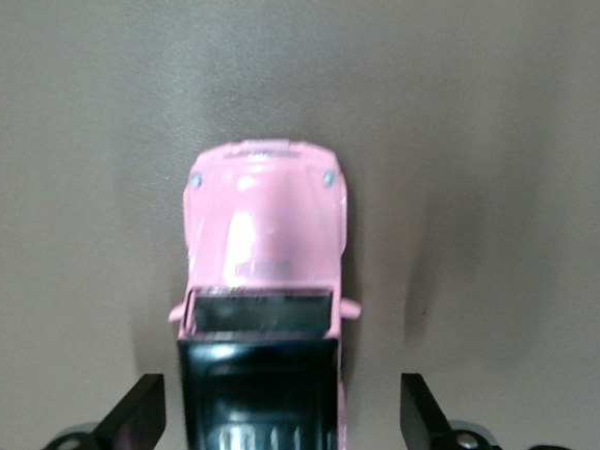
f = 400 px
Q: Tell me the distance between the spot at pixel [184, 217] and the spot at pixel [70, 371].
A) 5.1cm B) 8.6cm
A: B)
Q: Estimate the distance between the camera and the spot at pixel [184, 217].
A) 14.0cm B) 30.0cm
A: A)
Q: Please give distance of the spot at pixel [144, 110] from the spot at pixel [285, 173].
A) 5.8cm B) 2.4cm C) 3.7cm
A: A)
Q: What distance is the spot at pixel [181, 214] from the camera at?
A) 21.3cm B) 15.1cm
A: B)
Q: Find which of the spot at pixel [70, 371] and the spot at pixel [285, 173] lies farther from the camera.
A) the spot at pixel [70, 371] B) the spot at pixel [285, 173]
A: A)
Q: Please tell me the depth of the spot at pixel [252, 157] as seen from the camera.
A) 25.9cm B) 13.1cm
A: B)
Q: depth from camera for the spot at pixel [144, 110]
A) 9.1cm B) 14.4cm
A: B)
